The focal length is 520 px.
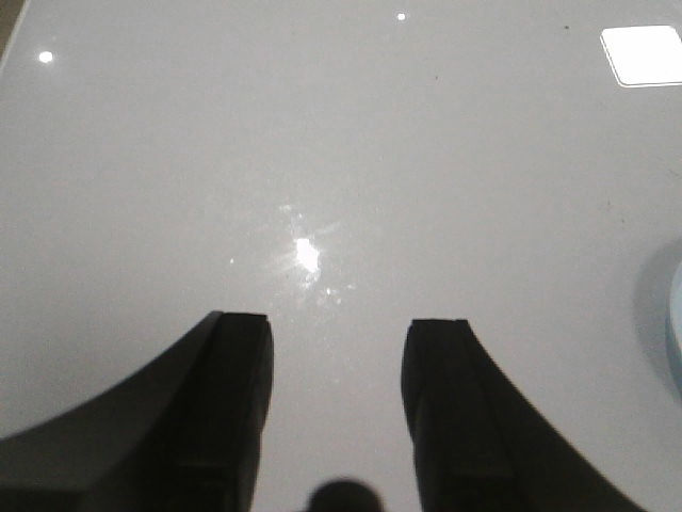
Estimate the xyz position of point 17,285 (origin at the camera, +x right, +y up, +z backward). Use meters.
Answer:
(-0.268, -0.044, -0.436)

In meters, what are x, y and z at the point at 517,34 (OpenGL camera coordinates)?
(0.191, 0.214, -0.572)

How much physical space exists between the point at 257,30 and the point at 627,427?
20.35 inches

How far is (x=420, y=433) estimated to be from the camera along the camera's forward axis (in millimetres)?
92

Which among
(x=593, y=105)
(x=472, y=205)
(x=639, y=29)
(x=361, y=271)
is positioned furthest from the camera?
(x=639, y=29)

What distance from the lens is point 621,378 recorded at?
38.0 cm

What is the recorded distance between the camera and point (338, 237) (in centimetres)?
44.8

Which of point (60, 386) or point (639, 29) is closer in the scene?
point (60, 386)

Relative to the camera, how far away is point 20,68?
572 millimetres

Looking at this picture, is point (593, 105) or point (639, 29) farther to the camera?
point (639, 29)

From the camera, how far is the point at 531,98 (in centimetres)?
52.2

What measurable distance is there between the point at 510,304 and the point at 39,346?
1.206 ft

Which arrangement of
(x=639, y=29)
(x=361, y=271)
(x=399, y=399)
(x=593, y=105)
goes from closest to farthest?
(x=399, y=399) < (x=361, y=271) < (x=593, y=105) < (x=639, y=29)

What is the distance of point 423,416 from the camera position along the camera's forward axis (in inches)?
3.58

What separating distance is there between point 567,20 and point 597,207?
0.247m

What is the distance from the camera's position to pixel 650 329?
398 mm

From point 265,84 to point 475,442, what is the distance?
20.17 inches

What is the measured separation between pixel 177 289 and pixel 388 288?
0.172 meters

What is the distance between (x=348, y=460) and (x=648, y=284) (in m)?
0.270

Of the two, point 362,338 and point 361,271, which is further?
point 361,271

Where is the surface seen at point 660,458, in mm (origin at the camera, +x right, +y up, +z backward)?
(213, -151, -353)

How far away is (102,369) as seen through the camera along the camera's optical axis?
397 mm

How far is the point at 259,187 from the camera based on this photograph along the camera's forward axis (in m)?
0.479
